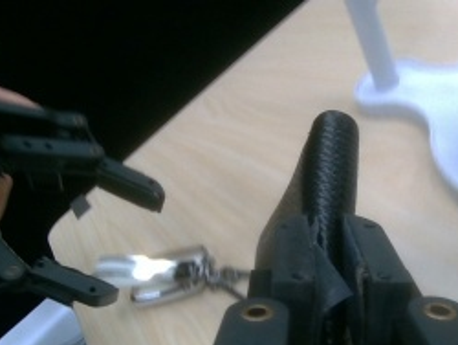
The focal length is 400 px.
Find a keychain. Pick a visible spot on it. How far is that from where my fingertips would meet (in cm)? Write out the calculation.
Where the fingertips would meet: pixel (318, 243), depth ≈ 11.2 cm
Keychain: pixel (151, 270), depth ≈ 32.8 cm
Ahead = object depth − fingertip depth = 32.8 − 11.2 = 21.6 cm
Right of the fingertips ≈ -12.1 cm
Down from the fingertips ≈ 3.5 cm
Straight-line distance = √(ahead² + right² + down²) = √(21.6² + (-12.1)² + 3.5²) = 25.0 cm
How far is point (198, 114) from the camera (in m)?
0.498
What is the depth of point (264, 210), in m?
0.328
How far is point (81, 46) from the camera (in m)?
0.791
